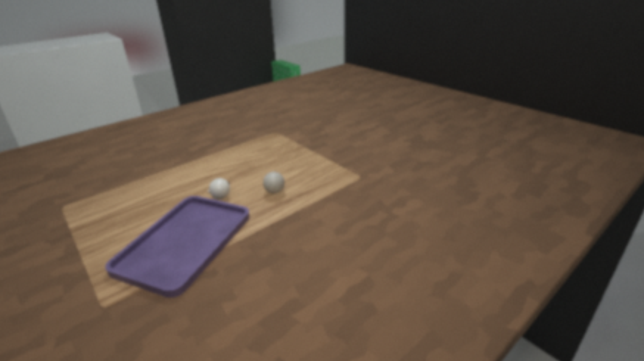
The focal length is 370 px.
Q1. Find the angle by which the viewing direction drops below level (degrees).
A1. 32

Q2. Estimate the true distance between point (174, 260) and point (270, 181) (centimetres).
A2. 21.8

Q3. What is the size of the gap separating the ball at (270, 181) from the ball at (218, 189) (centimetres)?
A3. 6.4

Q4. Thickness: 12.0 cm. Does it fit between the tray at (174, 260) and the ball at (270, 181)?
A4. no

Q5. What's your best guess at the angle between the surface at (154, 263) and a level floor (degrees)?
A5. 0

